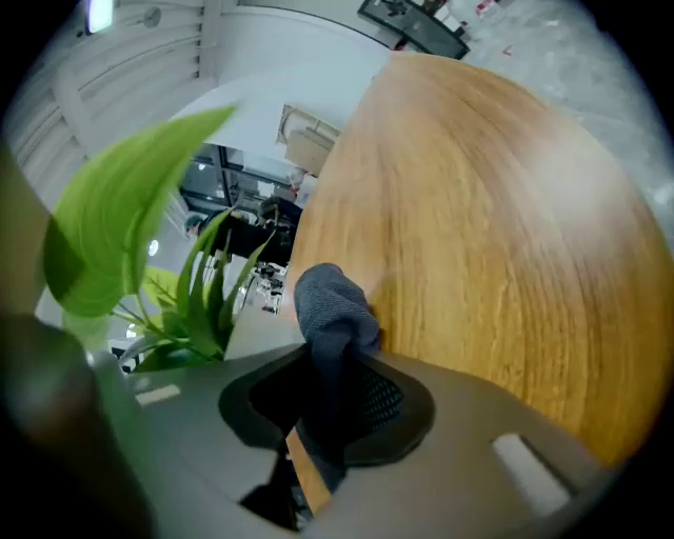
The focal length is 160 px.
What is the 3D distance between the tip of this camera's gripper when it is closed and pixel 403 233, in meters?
0.10

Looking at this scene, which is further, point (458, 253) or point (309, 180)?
point (309, 180)

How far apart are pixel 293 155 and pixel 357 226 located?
10.124 ft

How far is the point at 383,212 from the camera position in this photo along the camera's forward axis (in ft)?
0.51

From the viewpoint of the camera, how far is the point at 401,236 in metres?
0.12

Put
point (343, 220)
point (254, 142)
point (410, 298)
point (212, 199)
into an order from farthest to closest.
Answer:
point (212, 199), point (254, 142), point (343, 220), point (410, 298)

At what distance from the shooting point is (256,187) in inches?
154.90

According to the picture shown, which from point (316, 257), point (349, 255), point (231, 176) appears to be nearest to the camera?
point (349, 255)

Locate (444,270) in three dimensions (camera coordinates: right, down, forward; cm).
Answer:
(6.4, 0.3, 8.2)

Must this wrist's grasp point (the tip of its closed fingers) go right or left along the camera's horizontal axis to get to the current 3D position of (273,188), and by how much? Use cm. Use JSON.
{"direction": "left", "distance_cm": 163.2}

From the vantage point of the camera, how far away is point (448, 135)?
91 mm

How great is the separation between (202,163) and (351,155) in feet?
16.83

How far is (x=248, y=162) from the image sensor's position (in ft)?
10.36

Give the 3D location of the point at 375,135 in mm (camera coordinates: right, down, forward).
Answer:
(69, -216, 220)

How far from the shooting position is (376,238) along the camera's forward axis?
15.6 cm

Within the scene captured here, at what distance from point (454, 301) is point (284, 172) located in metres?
4.13

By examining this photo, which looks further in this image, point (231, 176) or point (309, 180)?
point (231, 176)

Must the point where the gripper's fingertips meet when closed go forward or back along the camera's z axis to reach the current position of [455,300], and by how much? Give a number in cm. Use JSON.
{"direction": "back", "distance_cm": 3.4}

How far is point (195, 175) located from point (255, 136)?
116.93 inches

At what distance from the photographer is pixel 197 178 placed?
3.57 meters

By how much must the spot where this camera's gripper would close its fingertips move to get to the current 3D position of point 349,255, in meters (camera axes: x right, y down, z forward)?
(0.026, -0.065, 0.099)

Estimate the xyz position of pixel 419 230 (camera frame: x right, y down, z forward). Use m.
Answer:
(0.062, -0.025, 0.106)

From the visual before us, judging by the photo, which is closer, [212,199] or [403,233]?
[403,233]

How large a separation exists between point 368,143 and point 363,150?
0.01 m

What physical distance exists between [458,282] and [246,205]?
575.1 cm

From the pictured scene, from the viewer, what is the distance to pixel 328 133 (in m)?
2.01

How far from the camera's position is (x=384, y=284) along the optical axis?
127 mm
